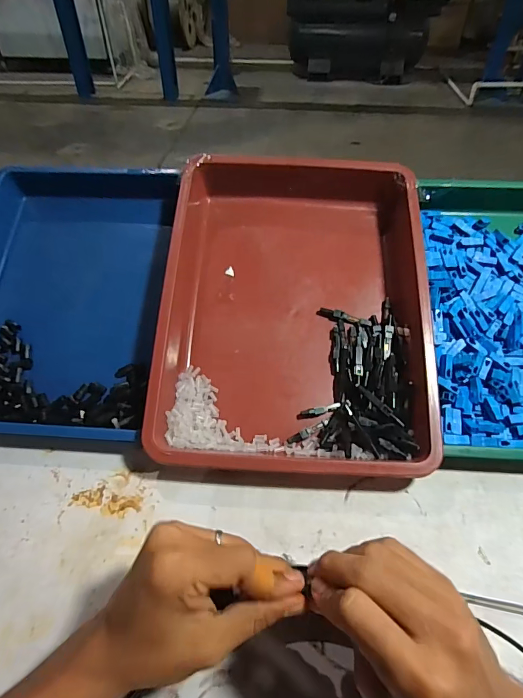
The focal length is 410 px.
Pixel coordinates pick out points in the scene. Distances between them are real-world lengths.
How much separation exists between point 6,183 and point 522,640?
669 millimetres

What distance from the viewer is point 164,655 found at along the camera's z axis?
0.221 meters

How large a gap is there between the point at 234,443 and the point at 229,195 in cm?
30.1

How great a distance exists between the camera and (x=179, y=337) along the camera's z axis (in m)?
0.435

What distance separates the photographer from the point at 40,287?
47.4cm

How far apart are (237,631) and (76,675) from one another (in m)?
0.090

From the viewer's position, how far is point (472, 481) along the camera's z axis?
1.271ft

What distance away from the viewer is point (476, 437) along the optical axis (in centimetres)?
39.0

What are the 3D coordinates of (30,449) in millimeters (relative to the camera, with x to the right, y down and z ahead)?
(-227, 99, 403)

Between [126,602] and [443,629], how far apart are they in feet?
0.548

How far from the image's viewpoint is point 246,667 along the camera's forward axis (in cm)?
28.6

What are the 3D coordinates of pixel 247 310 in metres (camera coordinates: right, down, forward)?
(-0.016, -0.044, 0.464)

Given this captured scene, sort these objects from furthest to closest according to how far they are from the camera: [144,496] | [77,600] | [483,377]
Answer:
[483,377] → [144,496] → [77,600]

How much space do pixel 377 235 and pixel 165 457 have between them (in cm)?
35.0

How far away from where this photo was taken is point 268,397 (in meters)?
0.430

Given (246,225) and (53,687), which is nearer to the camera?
(53,687)

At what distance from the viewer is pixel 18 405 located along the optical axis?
1.367 feet

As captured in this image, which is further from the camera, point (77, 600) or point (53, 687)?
point (77, 600)

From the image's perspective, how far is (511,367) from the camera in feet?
1.380

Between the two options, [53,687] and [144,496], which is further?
[144,496]

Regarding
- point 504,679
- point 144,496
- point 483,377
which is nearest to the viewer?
point 504,679

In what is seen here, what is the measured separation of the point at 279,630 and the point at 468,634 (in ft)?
0.505

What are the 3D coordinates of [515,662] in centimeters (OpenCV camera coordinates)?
(18.1, 22.4, 29.3)
